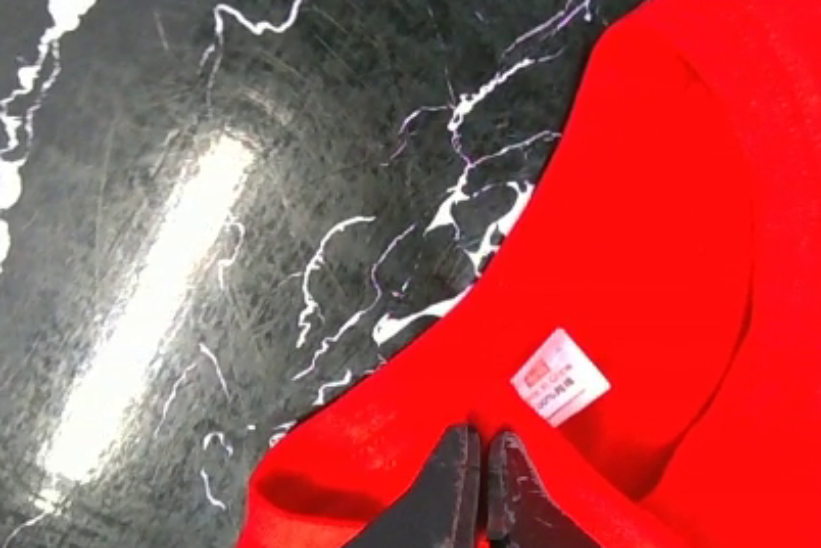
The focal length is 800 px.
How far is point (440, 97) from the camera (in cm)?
20.4
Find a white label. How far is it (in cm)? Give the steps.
Position in the image: (560, 379)
Edge pixels: (533, 352), (583, 409)
Size in pixels = sqrt((583 - 533)^2 + (409 - 352)^2) = 76 px
Real size ≈ 1.9 cm
Depth = focal length * real size / size in pixels = 800 * 1.9 / 76 = 20.0 cm
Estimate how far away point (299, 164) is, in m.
0.204
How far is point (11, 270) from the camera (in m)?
0.201
